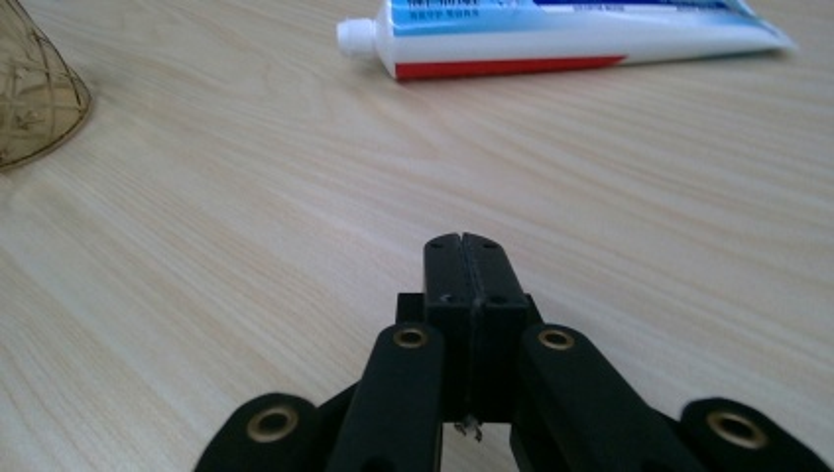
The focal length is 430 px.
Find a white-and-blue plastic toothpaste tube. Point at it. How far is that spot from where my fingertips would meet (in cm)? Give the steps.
Where the fingertips would meet: pixel (450, 260), depth ≈ 11.2 cm
White-and-blue plastic toothpaste tube: pixel (435, 38), depth ≈ 19.0 cm
Forward = object depth − fingertip depth = 19.0 − 11.2 = 7.8 cm
Right of the fingertips ≈ 0.0 cm
Down from the fingertips ≈ -9.5 cm
Distance = √(forward² + right² + down²) = √(7.8² + 0.0² + (-9.5)²) = 12.3 cm
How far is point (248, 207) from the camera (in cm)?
17.7
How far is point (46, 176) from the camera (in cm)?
20.1
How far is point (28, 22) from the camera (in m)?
0.202
